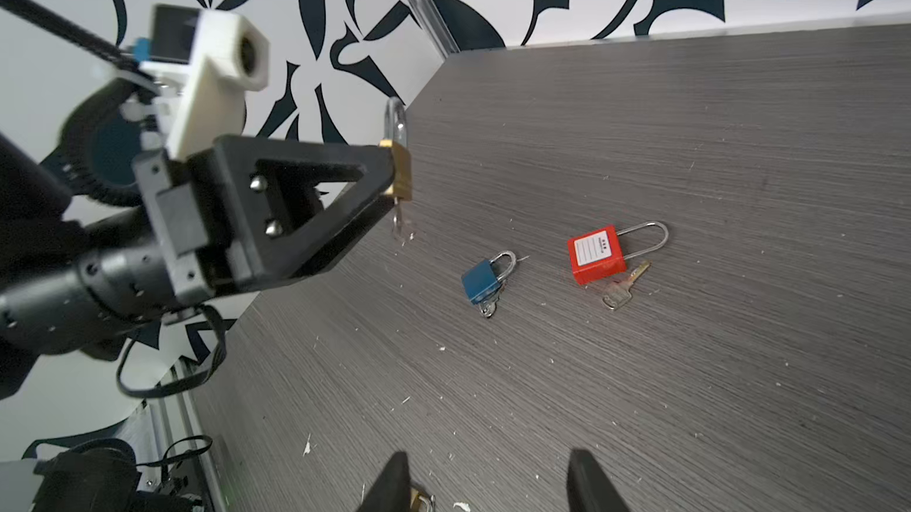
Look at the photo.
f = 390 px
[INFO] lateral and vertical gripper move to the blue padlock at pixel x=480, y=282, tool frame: 8 mm to the left / 131 mm down.
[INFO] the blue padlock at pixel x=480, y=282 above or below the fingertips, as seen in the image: Above.
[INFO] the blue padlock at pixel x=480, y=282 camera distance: 411 mm.
